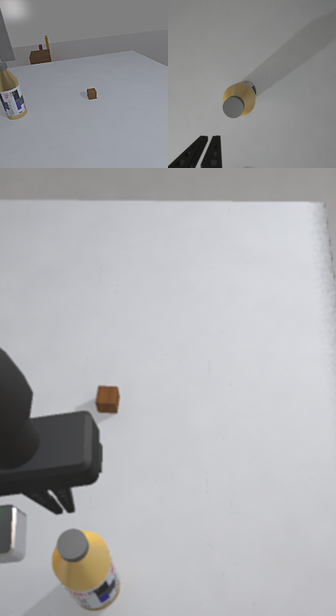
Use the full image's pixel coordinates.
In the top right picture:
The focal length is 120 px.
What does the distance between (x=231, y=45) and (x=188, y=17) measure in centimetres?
15.0

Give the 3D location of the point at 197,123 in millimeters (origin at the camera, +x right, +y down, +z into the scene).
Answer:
(-165, 120, 349)

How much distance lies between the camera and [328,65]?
319 mm

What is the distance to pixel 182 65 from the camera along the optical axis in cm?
33.8

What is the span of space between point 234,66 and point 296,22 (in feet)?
0.64

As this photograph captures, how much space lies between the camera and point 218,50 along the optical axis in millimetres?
330

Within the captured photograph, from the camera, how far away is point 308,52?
319 millimetres

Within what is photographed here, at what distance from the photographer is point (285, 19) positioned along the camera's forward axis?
0.32 m

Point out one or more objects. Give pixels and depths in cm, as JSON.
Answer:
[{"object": "bottle", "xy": [236, 102], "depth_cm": 16.5}]

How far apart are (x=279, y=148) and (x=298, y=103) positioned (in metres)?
0.14

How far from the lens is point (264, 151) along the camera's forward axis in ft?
1.13

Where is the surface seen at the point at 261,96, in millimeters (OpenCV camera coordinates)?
(27, 33, 333)

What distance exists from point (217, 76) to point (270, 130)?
0.696ft

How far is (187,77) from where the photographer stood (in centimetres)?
34.0

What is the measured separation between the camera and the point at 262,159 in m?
0.35

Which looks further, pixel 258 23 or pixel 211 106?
pixel 211 106
